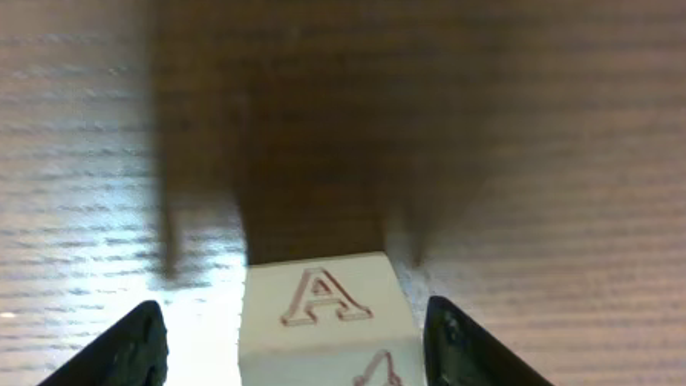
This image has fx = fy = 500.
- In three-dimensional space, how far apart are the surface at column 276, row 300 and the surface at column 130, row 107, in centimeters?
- 4.7 cm.
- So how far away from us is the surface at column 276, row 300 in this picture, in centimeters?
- 9.4 cm.
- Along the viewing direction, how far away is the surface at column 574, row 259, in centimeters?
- 11.7 cm.
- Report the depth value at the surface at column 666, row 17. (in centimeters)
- 10.1 cm.
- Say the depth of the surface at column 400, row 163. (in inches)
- 4.1 in.
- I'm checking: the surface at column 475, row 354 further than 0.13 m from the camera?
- No.
